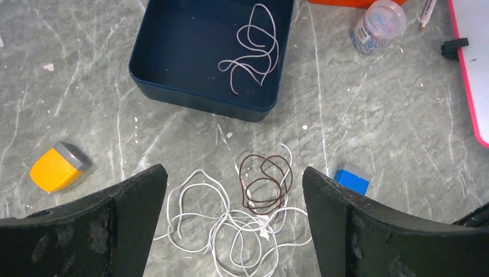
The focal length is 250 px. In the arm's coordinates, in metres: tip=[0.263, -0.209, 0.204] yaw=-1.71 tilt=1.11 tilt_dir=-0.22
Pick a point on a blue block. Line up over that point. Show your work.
Blue block: at (353, 178)
Spot straight below the gripper: (216, 183)
Error right in the picture ≈ 0.187 m
Error up in the picture ≈ 0.010 m
Picture right, in the arm's axes = (cos(yaw), sin(yaw)) = (cos(-1.71), sin(-1.71)) = (-0.139, -0.990)
Picture up, in the arm's axes = (-sin(yaw), cos(yaw)) = (0.990, -0.139)
Move = error right · picture right + error up · picture up = 0.187 · (-0.139, -0.990) + 0.010 · (0.990, -0.139) = (-0.016, -0.187) m
Goal = tip + move = (0.263, -0.209) + (-0.016, -0.187) = (0.247, -0.396) m
Length of the move = √((-0.016)² + (-0.187)²) = 0.188 m
Lined up before the move (within 0.02 m)? 0.188 ≥ 0.02, so no
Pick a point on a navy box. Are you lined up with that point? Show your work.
Navy box: at (185, 40)
Spot straight below the gripper: (216, 183)
Error right in the picture ≈ -0.053 m
Error up in the picture ≈ 0.205 m
Picture right, in the arm's axes = (cos(yaw), sin(yaw)) = (cos(-1.71), sin(-1.71)) = (-0.139, -0.990)
Picture up, in the arm's axes = (-sin(yaw), cos(yaw)) = (0.990, -0.139)
Move = error right · picture right + error up · picture up = -0.053 · (-0.139, -0.990) + 0.205 · (0.990, -0.139) = (0.210, 0.024) m
Goal = tip + move = (0.263, -0.209) + (0.210, 0.024) = (0.473, -0.185) m
Length of the move = √(0.210² + 0.024²) = 0.211 m
Lined up (within 0.02 m)? 0.211 ≥ 0.02, so no
